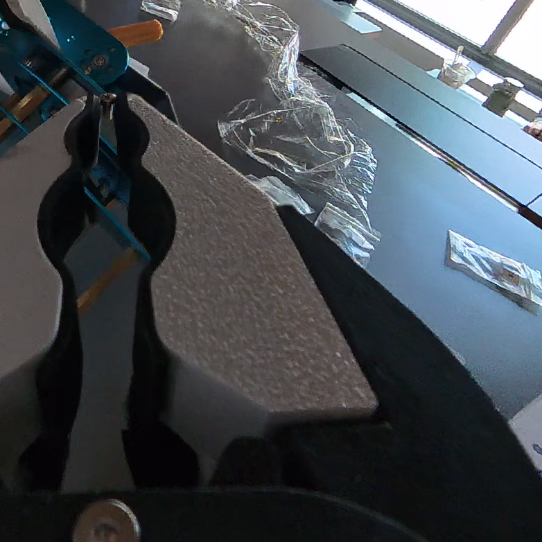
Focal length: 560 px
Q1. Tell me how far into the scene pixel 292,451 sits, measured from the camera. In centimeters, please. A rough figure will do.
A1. 7 centimeters

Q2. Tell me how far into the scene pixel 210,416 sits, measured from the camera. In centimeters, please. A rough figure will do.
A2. 7 centimeters

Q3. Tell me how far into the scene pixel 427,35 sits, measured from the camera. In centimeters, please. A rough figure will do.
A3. 358 centimeters

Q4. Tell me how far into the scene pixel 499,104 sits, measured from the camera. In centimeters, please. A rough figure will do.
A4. 176 centimeters

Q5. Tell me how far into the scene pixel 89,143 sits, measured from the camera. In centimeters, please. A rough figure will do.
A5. 12 centimeters

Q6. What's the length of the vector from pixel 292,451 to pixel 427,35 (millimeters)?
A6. 3924 millimeters

